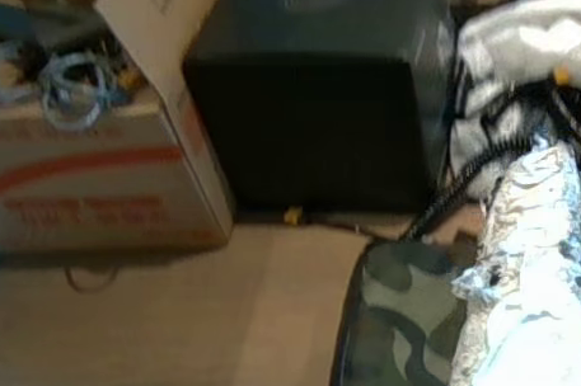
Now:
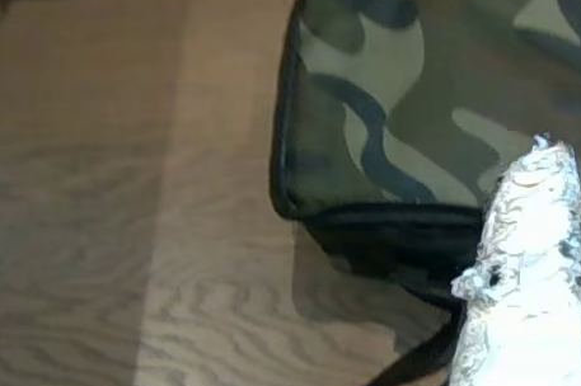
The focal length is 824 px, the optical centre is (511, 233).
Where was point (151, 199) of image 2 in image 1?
out of view
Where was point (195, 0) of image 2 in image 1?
[269, 271]
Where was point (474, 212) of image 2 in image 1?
out of view
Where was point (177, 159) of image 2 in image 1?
out of view
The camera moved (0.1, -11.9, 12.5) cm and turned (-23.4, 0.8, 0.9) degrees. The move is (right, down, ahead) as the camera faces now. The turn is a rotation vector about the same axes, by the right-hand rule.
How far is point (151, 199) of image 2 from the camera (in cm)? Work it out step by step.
Match in image 1: out of view, so can't triangulate
Depth by eye ≈ 74.8 cm
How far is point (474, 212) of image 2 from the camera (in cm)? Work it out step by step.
Match in image 1: out of view, so can't triangulate
Depth by eye ≈ 54.1 cm
